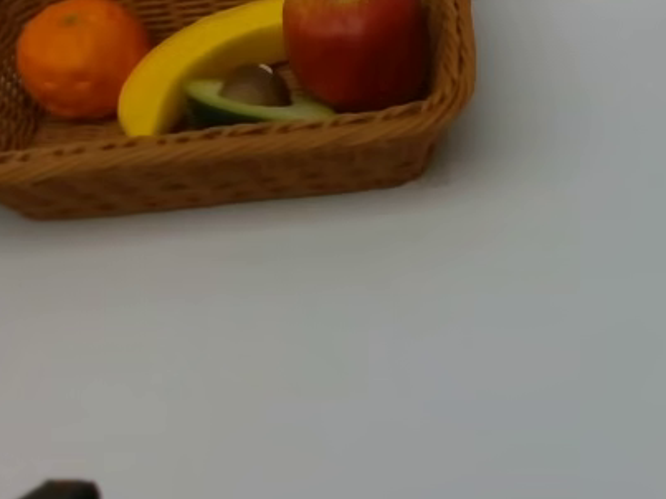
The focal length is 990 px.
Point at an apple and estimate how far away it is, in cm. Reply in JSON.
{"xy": [356, 35], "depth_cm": 51.2}
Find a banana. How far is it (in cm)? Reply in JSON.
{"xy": [194, 57], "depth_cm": 56.6}
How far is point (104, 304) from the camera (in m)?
0.51
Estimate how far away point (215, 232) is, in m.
0.54
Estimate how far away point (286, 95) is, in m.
0.53
